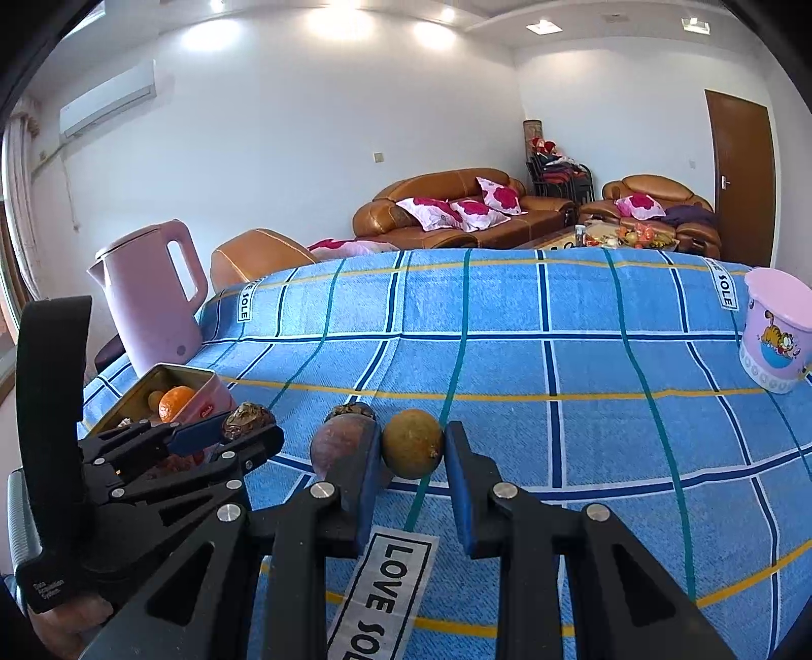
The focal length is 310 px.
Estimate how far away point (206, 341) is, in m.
0.424
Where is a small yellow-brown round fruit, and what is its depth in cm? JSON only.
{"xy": [153, 399], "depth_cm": 25.9}
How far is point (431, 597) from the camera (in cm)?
11.1
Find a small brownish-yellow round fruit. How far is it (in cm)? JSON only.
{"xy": [412, 434], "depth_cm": 11.0}
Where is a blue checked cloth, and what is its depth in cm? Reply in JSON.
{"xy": [593, 369], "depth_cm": 21.7}
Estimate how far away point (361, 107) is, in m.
2.029
